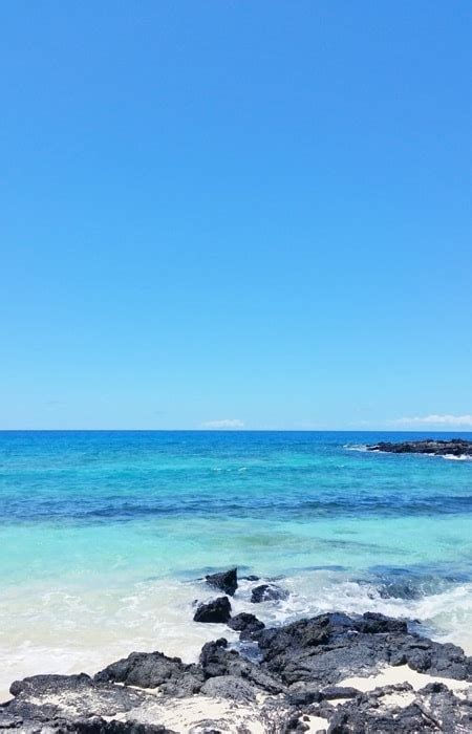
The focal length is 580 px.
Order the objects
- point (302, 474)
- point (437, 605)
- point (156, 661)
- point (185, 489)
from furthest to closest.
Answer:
point (302, 474) > point (185, 489) > point (437, 605) > point (156, 661)

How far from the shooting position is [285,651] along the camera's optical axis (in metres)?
10.4

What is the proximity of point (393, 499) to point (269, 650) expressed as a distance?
23.8m

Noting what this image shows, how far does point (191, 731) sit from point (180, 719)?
41 centimetres

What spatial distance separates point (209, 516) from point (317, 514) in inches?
201

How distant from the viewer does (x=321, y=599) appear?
14.1 metres

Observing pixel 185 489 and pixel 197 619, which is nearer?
pixel 197 619

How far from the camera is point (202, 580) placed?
602 inches

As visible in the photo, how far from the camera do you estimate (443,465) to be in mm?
60906

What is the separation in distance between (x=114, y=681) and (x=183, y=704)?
1381 millimetres

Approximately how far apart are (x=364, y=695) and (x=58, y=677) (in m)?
4.57

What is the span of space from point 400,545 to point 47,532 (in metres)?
12.8

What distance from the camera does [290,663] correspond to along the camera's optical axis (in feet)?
32.3

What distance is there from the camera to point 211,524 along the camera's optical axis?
23688mm

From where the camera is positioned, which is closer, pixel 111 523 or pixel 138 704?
pixel 138 704

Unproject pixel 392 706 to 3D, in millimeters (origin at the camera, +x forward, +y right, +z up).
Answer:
(8039, 2174, -4704)

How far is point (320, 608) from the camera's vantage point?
1344 centimetres

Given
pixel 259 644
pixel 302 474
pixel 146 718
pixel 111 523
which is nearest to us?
pixel 146 718

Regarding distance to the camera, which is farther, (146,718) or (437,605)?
(437,605)

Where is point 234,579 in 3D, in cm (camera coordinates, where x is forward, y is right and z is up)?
(1467, -4, -537)

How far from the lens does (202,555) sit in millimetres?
18344

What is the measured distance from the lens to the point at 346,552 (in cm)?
1917

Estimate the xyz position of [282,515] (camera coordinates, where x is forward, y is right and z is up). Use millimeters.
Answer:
(26375, 2123, -6750)
